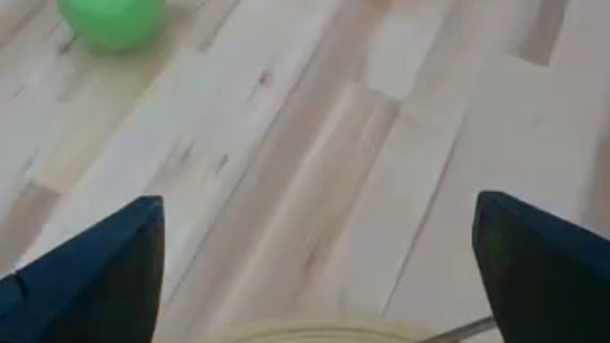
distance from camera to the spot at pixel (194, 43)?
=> Seen from the camera, the spot at pixel (194, 43) lies at a depth of 483 millimeters.
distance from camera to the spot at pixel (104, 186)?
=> Seen from the camera, the spot at pixel (104, 186) lies at a depth of 422 millimeters.
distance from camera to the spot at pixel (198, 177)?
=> Seen from the camera, the spot at pixel (198, 177) lies at a depth of 429 millimeters.
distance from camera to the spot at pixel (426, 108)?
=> Seen from the camera, the spot at pixel (426, 108) lies at a depth of 464 millimeters.
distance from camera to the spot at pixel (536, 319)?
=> Seen from the camera, the spot at pixel (536, 319) lies at a depth of 91 millimeters.
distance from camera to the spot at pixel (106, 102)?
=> Seen from the camera, the spot at pixel (106, 102) lies at a depth of 454 millimeters.
